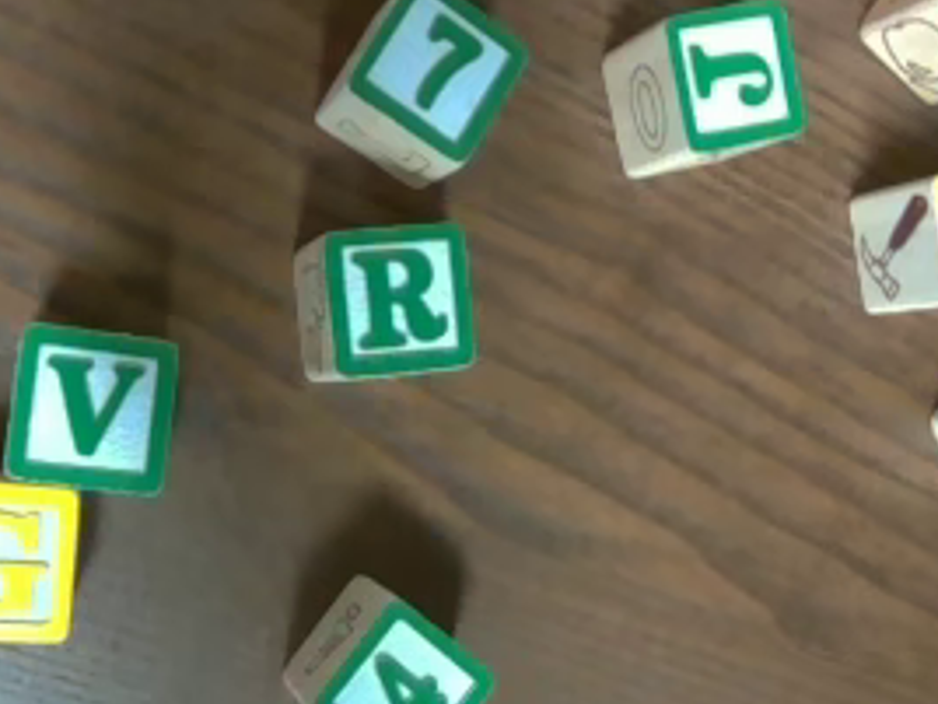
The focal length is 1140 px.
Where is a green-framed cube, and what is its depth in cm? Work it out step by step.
Pixel: (96, 376)
Edges: (12, 399), (168, 421)
Span in the image = √((168 - 12)² + (421 - 399)²) = 158 px
True span ≈ 3.0 cm
Distance from the camera = focal length × true span / span in the image = 1140 × 3.0 / 158 = 21.6 cm
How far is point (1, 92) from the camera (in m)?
0.242
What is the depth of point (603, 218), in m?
0.274
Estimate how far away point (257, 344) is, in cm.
25.7
